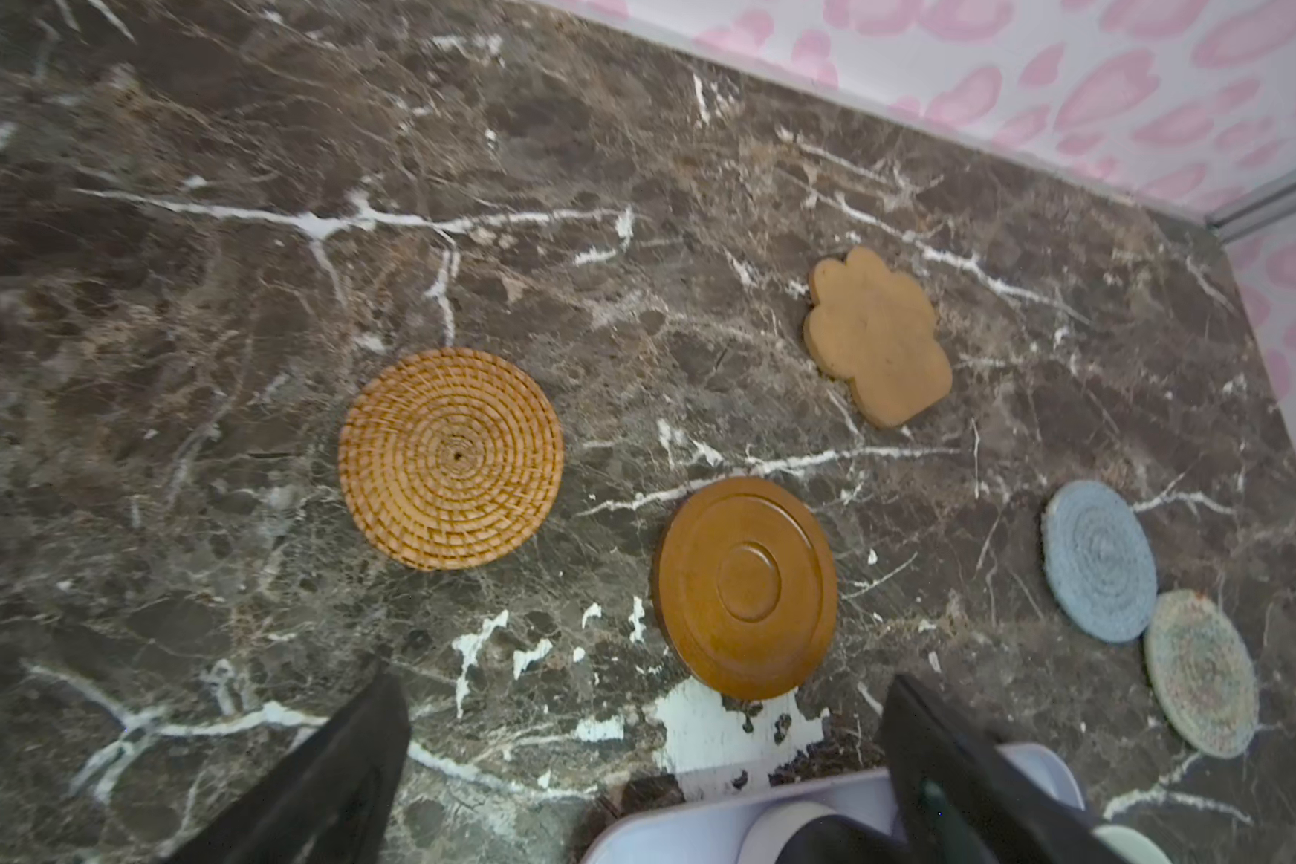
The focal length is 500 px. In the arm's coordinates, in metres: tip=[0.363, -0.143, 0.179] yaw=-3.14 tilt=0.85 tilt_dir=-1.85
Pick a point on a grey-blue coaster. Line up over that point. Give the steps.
Grey-blue coaster: at (1097, 546)
Going straight down, the gripper lands at: (530, 647)
Offset right in the image ≈ 0.400 m
Offset up in the image ≈ 0.053 m
Image right, in the arm's axes = (cos(yaw), sin(yaw)) = (cos(-3.14), sin(-3.14)) = (-1.000, -0.002)
Image up, in the arm's axes = (-sin(yaw), cos(yaw)) = (0.002, -1.000)
Move = offset right × image right + offset up × image up = 0.400 × (-1.000, -0.002) + 0.053 × (0.002, -1.000) = (-0.400, -0.054) m
Target = tip + move = (0.363, -0.143) + (-0.400, -0.054) = (-0.037, -0.197) m
Length of the move = √((-0.400)² + (-0.054)²) = 0.404 m
Lined up before moving (within 0.02 m)? 0.404 ≥ 0.02, so no
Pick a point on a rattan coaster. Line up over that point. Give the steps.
Rattan coaster: at (453, 444)
Going straight down, the gripper lands at: (530, 647)
Offset right in the image ≈ -0.046 m
Offset up in the image ≈ 0.089 m
Image right, in the arm's axes = (cos(yaw), sin(yaw)) = (cos(-3.14), sin(-3.14)) = (-1.000, -0.002)
Image up, in the arm's axes = (-sin(yaw), cos(yaw)) = (0.002, -1.000)
Move = offset right × image right + offset up × image up = -0.046 × (-1.000, -0.002) + 0.089 × (0.002, -1.000) = (0.046, -0.089) m
Target = tip + move = (0.363, -0.143) + (0.046, -0.089) = (0.409, -0.232) m
Length of the move = √(0.046² + (-0.089)²) = 0.100 m
Lined up before moving (within 0.02 m)? 0.100 ≥ 0.02, so no
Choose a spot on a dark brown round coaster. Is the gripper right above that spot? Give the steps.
Dark brown round coaster: at (745, 593)
Going straight down, the gripper lands at: (530, 647)
Offset right in the image ≈ 0.114 m
Offset up in the image ≈ 0.023 m
Image right, in the arm's axes = (cos(yaw), sin(yaw)) = (cos(-3.14), sin(-3.14)) = (-1.000, -0.002)
Image up, in the arm's axes = (-sin(yaw), cos(yaw)) = (0.002, -1.000)
Move = offset right × image right + offset up × image up = 0.114 × (-1.000, -0.002) + 0.023 × (0.002, -1.000) = (-0.114, -0.023) m
Target = tip + move = (0.363, -0.143) + (-0.114, -0.023) = (0.249, -0.166) m
Length of the move = √((-0.114)² + (-0.023)²) = 0.116 m
Lined up (within 0.02 m)? 0.116 ≥ 0.02, so no
